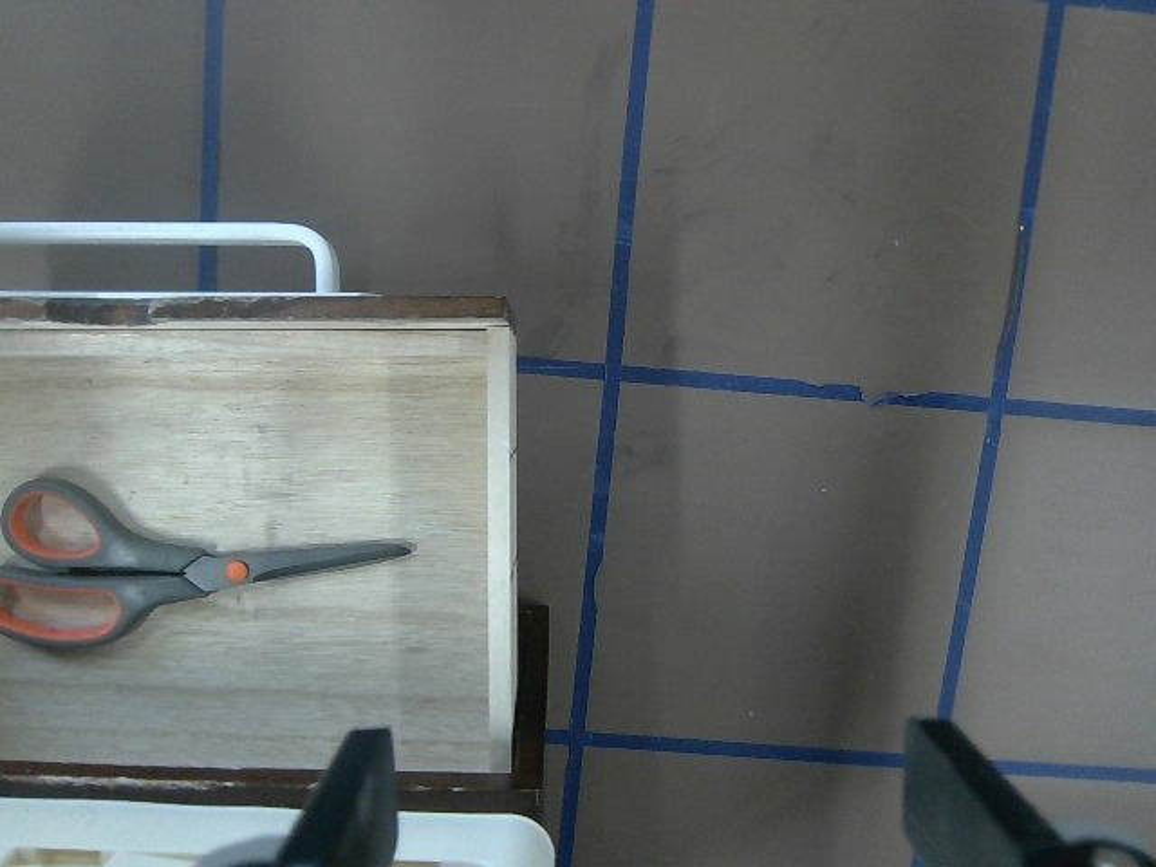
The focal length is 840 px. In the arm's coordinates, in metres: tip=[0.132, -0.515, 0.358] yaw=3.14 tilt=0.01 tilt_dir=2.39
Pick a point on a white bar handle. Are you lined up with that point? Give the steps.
White bar handle: at (13, 233)
Spot straight below the gripper: (597, 468)
Gap right in the picture: about -0.253 m
Gap up in the picture: about 0.130 m
Picture right, in the arm's axes = (cos(yaw), sin(yaw)) = (cos(3.14), sin(3.14)) = (-1.000, 0.002)
Picture up, in the arm's axes = (-sin(yaw), cos(yaw)) = (-0.002, -1.000)
Move = gap right * picture right + gap up * picture up = -0.253 * (-1.000, 0.002) + 0.130 * (-0.002, -1.000) = (0.253, -0.131) m
New position = tip + move = (0.132, -0.515) + (0.253, -0.131) = (0.385, -0.646) m
Distance to move = sqrt(0.253^2 + (-0.131)^2) = 0.285 m
Lined up (within 0.02 m)? 0.285 >= 0.02, so no
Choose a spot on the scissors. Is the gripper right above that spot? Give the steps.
Scissors: at (111, 577)
Spot straight below the gripper: (597, 468)
Gap right in the picture: about -0.233 m
Gap up in the picture: about -0.028 m
Picture right, in the arm's axes = (cos(yaw), sin(yaw)) = (cos(3.14), sin(3.14)) = (-1.000, 0.002)
Picture up, in the arm's axes = (-sin(yaw), cos(yaw)) = (-0.002, -1.000)
Move = gap right * picture right + gap up * picture up = -0.233 * (-1.000, 0.002) + (-0.028) * (-0.002, -1.000) = (0.233, 0.028) m
New position = tip + move = (0.132, -0.515) + (0.233, 0.028) = (0.365, -0.487) m
Distance to move = sqrt(0.233^2 + 0.028^2) = 0.235 m
Lined up (within 0.02 m)? 0.235 >= 0.02, so no
